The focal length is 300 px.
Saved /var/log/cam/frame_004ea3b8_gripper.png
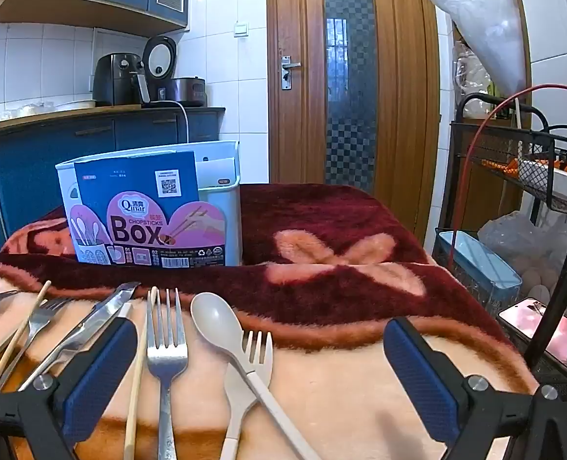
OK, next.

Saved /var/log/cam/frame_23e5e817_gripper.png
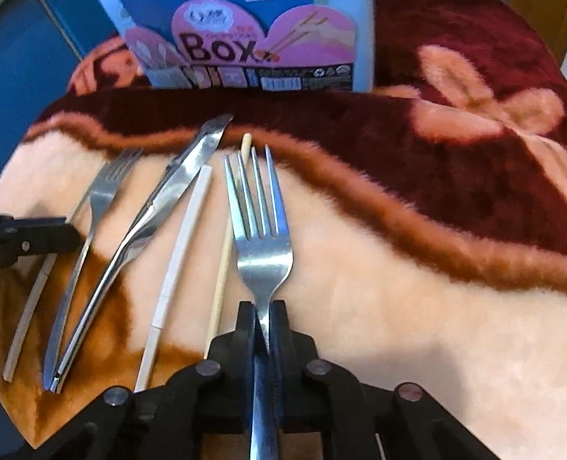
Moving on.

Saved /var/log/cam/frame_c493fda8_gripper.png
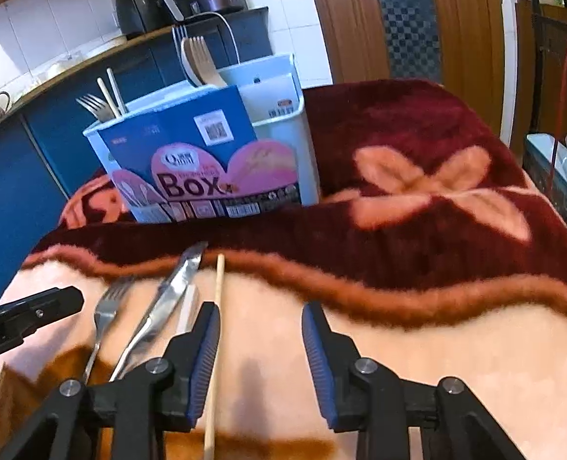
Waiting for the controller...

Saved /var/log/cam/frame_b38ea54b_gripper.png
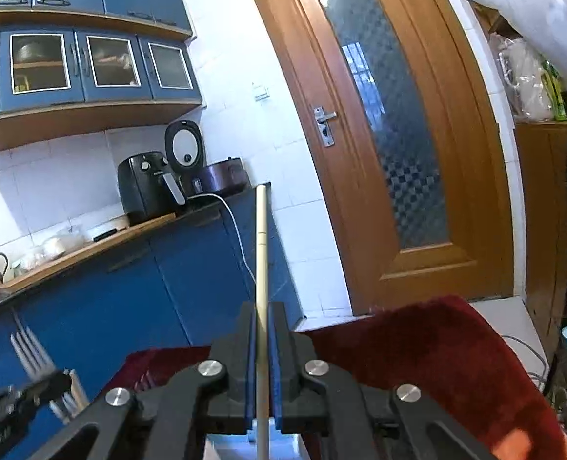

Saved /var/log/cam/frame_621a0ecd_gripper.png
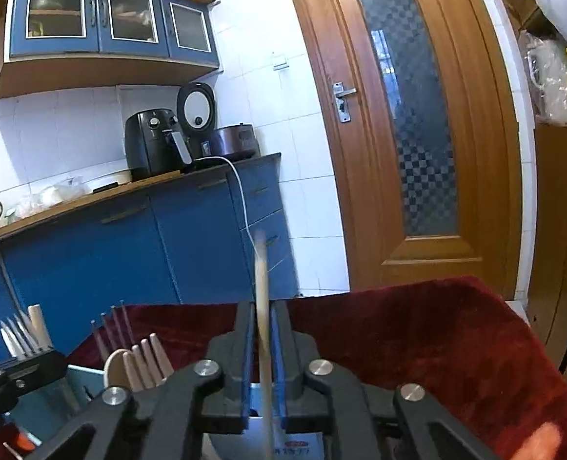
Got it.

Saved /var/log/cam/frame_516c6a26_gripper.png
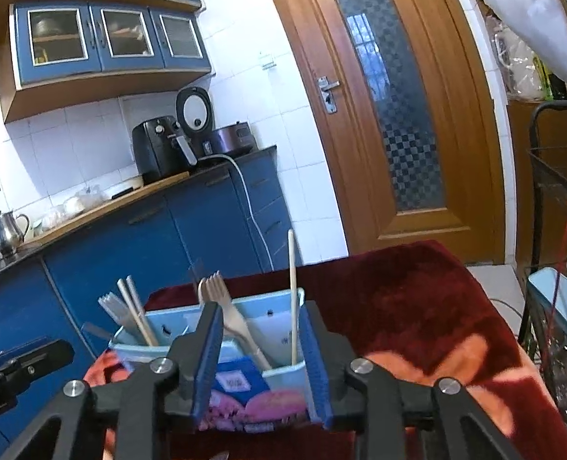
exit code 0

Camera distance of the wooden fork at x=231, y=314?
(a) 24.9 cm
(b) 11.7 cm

(a) 24.9 cm

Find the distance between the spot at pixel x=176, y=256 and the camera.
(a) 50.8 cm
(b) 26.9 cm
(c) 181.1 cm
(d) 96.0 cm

(d) 96.0 cm

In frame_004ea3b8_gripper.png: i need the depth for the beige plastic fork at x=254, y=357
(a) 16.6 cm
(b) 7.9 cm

(a) 16.6 cm

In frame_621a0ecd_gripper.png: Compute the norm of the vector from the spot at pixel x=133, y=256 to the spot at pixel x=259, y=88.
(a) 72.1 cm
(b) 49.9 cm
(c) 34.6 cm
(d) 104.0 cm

(d) 104.0 cm

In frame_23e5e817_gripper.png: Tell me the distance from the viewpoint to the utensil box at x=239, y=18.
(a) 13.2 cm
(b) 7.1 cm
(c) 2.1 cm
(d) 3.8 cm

(a) 13.2 cm

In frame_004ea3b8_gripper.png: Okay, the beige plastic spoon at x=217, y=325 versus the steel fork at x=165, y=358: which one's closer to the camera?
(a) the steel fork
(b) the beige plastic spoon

(a) the steel fork

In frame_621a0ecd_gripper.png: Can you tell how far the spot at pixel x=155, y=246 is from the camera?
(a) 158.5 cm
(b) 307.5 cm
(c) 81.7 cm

(c) 81.7 cm

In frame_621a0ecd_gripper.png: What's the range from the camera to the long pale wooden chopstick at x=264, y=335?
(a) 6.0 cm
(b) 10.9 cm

(b) 10.9 cm

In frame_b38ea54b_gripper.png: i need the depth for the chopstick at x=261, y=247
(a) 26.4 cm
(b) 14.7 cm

(b) 14.7 cm

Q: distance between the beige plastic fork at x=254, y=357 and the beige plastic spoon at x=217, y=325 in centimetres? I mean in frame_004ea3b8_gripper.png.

3.3 cm

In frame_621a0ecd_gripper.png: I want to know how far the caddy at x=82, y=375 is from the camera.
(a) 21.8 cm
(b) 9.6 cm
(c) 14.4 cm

(c) 14.4 cm

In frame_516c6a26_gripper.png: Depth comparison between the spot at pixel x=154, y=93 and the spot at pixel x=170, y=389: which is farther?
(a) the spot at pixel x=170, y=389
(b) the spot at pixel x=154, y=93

(b) the spot at pixel x=154, y=93

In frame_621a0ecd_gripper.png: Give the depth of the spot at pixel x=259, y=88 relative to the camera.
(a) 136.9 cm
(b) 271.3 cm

(a) 136.9 cm

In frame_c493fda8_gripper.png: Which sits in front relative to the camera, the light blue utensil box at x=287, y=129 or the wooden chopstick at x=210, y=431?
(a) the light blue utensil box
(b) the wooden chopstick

(b) the wooden chopstick

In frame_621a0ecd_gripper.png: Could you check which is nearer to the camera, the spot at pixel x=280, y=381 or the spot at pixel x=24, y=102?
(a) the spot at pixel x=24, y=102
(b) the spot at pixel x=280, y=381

(b) the spot at pixel x=280, y=381

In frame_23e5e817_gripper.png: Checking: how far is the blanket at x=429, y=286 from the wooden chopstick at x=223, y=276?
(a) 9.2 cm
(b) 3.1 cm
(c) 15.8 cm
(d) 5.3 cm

(a) 9.2 cm

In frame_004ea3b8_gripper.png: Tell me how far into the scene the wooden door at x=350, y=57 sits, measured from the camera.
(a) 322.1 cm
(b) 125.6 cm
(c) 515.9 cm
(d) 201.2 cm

(b) 125.6 cm

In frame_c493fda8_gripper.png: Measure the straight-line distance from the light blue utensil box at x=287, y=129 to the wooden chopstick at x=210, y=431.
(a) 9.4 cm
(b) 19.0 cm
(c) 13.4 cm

(b) 19.0 cm

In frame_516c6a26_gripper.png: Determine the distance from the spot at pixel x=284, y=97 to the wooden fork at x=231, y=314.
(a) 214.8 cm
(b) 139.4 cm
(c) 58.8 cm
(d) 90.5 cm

(b) 139.4 cm

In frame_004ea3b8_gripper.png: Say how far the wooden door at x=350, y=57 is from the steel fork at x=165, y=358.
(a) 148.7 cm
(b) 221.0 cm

(a) 148.7 cm

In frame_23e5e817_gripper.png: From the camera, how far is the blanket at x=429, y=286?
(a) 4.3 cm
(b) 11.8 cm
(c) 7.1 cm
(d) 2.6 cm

(b) 11.8 cm

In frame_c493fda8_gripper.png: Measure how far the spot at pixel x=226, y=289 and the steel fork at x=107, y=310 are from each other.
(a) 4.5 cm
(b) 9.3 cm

(b) 9.3 cm

